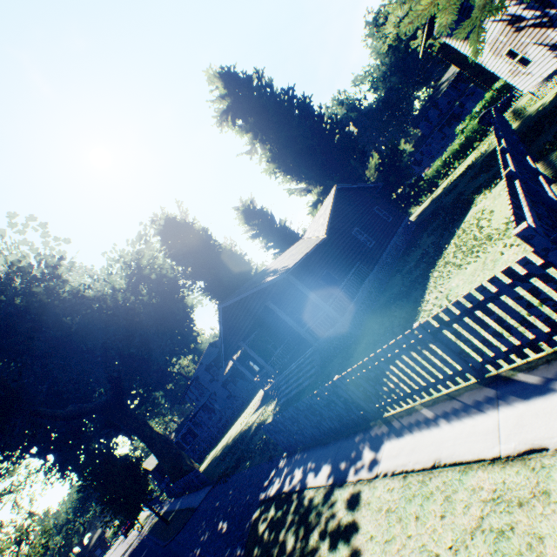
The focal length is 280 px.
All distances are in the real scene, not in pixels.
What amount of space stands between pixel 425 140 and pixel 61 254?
210 ft

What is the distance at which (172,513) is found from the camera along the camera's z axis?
21734 millimetres

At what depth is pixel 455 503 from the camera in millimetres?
3256

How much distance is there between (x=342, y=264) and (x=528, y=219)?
1361 cm

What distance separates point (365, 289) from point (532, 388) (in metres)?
11.9

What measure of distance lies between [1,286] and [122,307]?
29.8ft

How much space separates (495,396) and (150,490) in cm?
2411

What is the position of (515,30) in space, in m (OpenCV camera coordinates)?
(11.87, -12.43, 13.94)

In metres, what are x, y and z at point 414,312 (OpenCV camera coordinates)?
(4.46, 1.13, 9.12)

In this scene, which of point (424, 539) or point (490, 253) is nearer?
point (424, 539)

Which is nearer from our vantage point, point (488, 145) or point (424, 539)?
point (424, 539)

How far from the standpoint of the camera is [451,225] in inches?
524

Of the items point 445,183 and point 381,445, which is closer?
point 381,445

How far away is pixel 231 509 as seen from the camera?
1029 cm

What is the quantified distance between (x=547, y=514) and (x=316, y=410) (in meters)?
5.28

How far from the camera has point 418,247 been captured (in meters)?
16.2

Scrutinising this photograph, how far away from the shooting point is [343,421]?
7.02m

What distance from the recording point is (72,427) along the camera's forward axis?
1152 inches

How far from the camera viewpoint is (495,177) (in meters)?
12.7

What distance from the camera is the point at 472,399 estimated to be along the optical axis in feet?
13.8

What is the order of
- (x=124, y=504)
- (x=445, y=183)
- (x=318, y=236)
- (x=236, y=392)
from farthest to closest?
(x=236, y=392), (x=445, y=183), (x=124, y=504), (x=318, y=236)

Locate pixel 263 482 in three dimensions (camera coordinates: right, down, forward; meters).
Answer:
(-0.52, 7.01, 9.56)

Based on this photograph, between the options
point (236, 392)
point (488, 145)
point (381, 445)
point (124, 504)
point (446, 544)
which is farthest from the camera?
point (236, 392)
